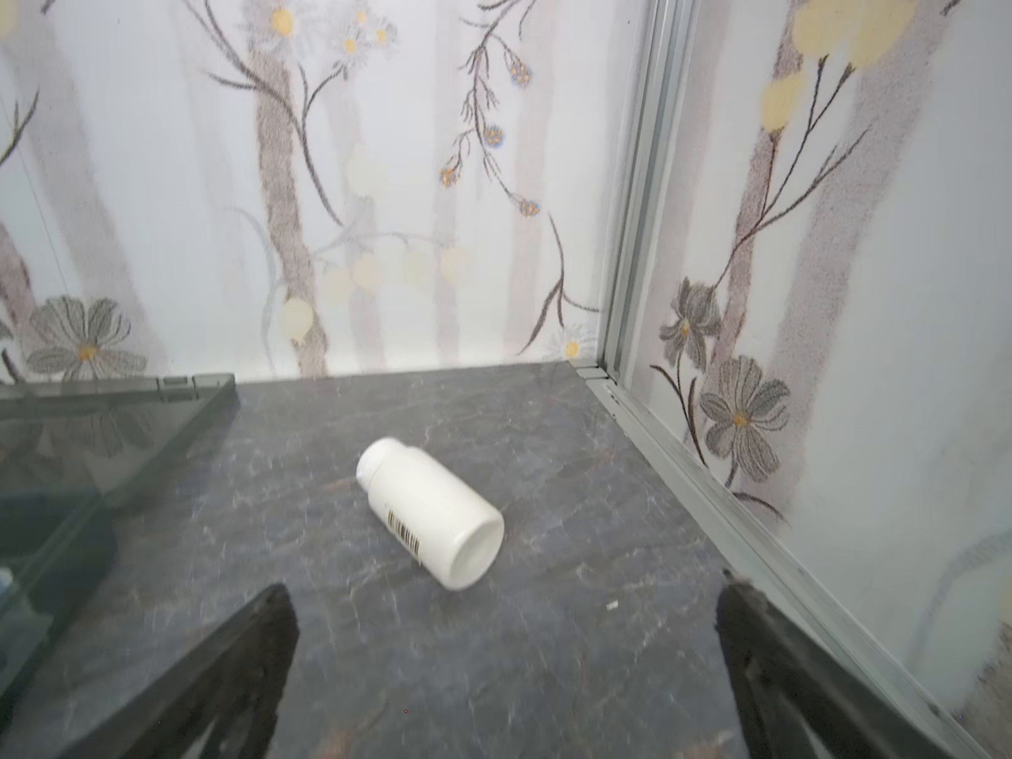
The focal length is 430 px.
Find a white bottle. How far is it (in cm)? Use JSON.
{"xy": [432, 510], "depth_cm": 25.8}
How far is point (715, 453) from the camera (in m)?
0.41
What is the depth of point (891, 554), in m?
0.28
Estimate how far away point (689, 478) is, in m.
0.39
